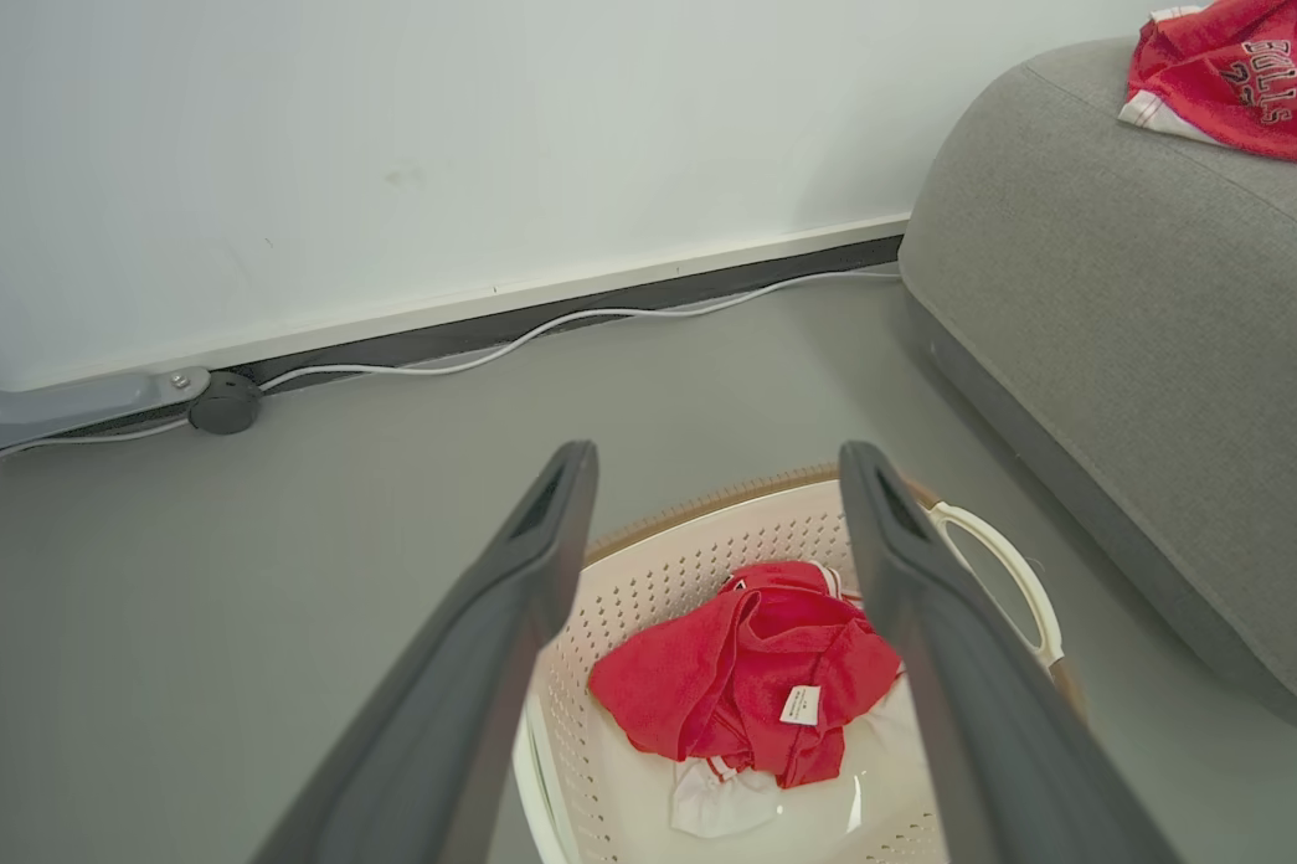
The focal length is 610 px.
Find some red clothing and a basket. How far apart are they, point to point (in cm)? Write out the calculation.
Red clothing: at (694, 680), depth ≈ 37.2 cm
Basket: at (849, 839), depth ≈ 36.6 cm
Offset in the image plane ≈ 13.7 cm
Depth offset = 37.2 - 36.6 = 0.6 cm
Straight-line distance = √(offset in the image plane² + depth offset²) = √(13.7² + 0.6²) = 13.7 cm
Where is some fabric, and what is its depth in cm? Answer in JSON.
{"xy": [1213, 302], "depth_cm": 34.1}
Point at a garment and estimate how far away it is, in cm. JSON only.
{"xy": [1285, 78], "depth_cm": 32.4}
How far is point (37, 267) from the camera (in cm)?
41.1
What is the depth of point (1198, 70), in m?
0.355
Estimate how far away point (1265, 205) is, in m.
0.326
